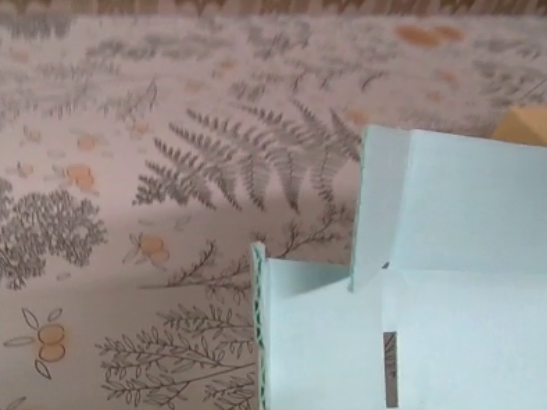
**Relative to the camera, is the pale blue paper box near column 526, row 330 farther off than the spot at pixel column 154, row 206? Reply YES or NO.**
NO

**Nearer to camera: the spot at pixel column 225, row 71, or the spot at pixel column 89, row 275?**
The spot at pixel column 89, row 275

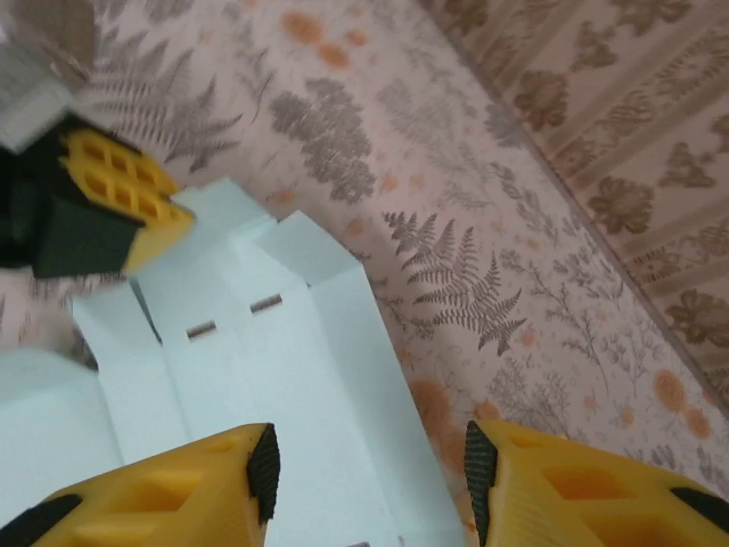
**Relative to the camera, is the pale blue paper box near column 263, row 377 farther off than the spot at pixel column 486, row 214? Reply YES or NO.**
NO

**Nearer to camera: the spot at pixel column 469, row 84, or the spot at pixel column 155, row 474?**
The spot at pixel column 155, row 474

